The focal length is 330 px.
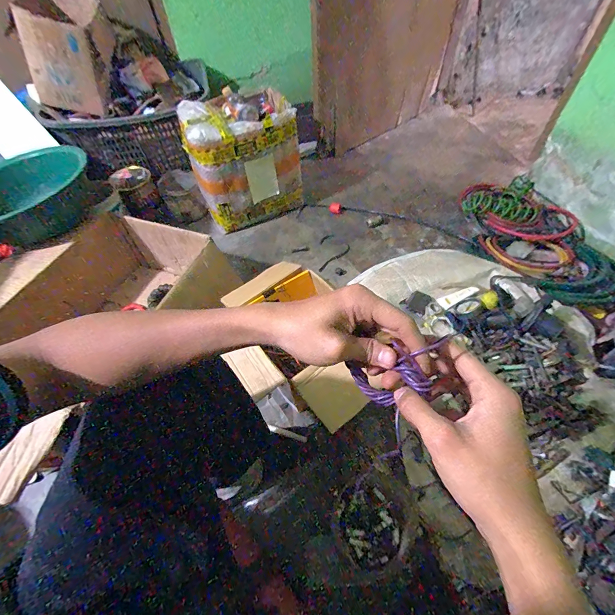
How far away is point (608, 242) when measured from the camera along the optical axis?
0.98 m

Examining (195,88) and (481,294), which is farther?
(195,88)

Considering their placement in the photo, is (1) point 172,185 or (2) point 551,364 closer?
(2) point 551,364

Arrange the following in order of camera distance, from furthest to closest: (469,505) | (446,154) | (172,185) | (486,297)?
1. (446,154)
2. (172,185)
3. (486,297)
4. (469,505)

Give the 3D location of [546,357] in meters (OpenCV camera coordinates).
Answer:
(0.494, 0.103, 0.678)

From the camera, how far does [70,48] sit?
1021 millimetres

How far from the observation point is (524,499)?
0.646 ft

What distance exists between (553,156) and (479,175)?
0.817ft

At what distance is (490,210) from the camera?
1097mm

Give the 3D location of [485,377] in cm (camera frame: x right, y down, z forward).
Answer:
(13.0, 5.1, 24.0)

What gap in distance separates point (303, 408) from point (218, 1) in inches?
55.97

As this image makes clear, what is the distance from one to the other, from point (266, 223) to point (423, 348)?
1047 millimetres

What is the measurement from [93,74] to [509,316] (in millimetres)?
1583

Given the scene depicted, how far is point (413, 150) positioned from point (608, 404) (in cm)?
119.2

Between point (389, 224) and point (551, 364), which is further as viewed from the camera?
point (389, 224)

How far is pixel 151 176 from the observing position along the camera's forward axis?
3.925 feet

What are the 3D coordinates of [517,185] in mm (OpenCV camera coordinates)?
(750, -434, 1172)

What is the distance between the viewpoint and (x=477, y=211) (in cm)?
111.5

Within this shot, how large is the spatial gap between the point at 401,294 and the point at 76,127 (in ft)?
3.89

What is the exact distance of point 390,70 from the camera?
142.9cm

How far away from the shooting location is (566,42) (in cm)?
167.1

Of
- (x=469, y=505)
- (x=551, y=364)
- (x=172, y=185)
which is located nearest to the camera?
(x=469, y=505)

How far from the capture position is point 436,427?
0.23 m
